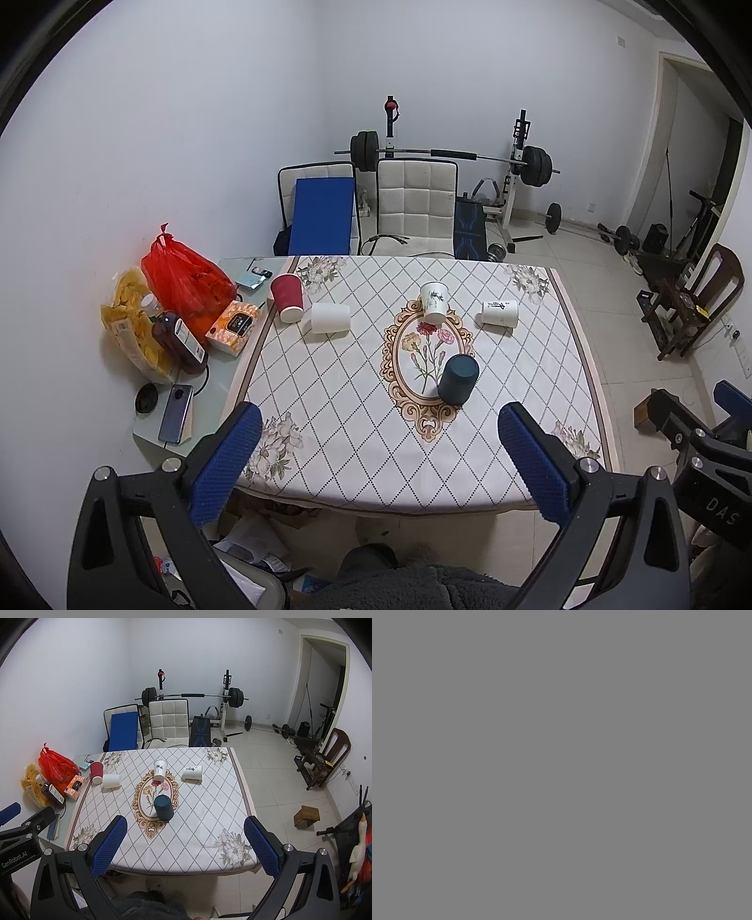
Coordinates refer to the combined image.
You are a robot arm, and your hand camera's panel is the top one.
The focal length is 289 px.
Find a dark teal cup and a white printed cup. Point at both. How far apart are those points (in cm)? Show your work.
Dark teal cup: pixel (458, 379), depth ≈ 49.9 cm
White printed cup: pixel (434, 301), depth ≈ 67.7 cm
Gap in the image plane ≈ 15.2 cm
Depth gap = 67.7 − 49.9 = 17.8 cm
Straight-line distance = √(gap in the image plane² + depth gap²) = √(15.2² + 17.8²) = 23.4 cm
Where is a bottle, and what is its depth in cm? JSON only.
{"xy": [178, 343], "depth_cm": 54.4}
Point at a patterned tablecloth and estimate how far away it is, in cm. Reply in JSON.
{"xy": [357, 422], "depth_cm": 55.1}
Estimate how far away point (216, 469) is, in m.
0.08
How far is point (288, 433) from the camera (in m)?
0.54
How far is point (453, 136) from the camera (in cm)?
192.7
